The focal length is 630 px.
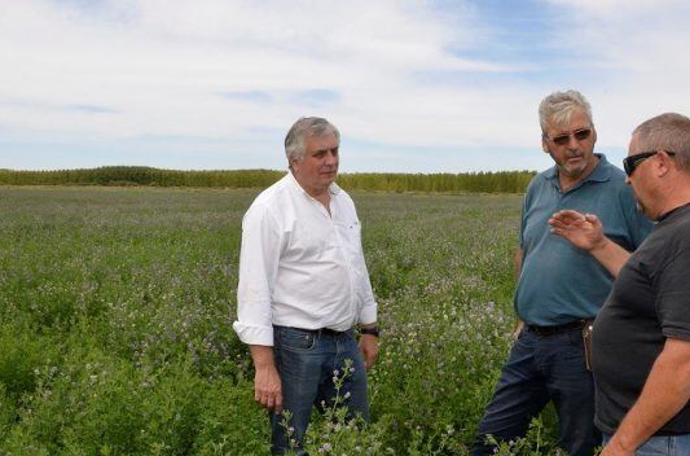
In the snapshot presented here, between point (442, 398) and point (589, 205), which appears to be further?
point (442, 398)

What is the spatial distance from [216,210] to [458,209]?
50.5ft

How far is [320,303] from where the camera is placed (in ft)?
12.2

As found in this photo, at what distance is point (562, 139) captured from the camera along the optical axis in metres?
3.53

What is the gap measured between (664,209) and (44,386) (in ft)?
17.4

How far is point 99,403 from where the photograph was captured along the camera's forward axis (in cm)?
427

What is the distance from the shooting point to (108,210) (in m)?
28.1

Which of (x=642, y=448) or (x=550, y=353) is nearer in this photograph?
(x=642, y=448)

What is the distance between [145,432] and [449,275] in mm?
7587

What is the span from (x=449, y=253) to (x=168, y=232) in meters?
8.43

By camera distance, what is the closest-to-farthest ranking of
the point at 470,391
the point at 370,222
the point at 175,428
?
the point at 175,428 < the point at 470,391 < the point at 370,222

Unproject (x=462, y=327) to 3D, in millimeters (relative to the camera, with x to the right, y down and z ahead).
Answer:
(1191, 1003, 6329)

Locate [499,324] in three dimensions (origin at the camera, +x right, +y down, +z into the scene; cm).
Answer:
(168, 105, 683)

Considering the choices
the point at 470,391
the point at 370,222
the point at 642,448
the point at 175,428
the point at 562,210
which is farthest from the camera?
the point at 370,222

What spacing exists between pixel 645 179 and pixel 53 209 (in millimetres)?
28795

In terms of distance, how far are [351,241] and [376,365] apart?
2.36 m

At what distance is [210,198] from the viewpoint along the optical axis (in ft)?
156

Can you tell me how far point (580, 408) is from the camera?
141 inches

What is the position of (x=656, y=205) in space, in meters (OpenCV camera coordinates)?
(1.19, -0.09, 2.40)

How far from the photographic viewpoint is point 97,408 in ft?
14.0

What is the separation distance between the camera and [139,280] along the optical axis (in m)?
10.1

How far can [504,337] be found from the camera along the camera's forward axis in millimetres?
6247

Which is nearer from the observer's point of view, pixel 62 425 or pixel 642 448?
pixel 642 448
